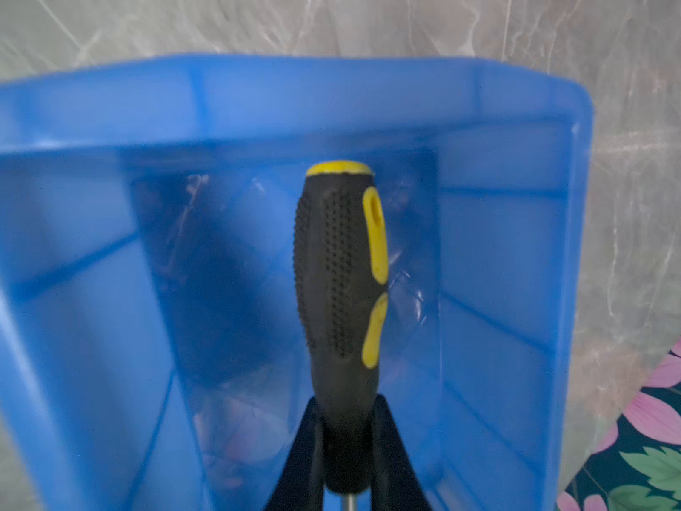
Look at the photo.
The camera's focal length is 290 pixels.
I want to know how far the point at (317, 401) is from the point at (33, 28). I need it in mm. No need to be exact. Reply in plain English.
Going straight from the point at (317, 401) to the point at (33, 28) covers 122 mm.
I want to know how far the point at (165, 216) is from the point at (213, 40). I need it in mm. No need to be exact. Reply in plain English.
Going straight from the point at (165, 216) to the point at (213, 40) covers 56 mm.
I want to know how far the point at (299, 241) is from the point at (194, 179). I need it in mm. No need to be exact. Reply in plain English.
Going straight from the point at (299, 241) to the point at (194, 179) covers 52 mm.
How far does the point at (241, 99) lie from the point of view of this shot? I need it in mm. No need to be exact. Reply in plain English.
From the lens, the point at (241, 99) is about 46 mm away.
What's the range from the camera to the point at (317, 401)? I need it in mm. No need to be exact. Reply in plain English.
The estimated depth of the point at (317, 401) from the camera is 76 mm.
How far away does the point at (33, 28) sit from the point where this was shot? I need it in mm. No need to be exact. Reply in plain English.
In camera coordinates, the point at (33, 28) has a depth of 78 mm.
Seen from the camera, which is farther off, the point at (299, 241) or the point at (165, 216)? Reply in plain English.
Of the pair the point at (299, 241) and the point at (165, 216), the one farther out is the point at (165, 216).
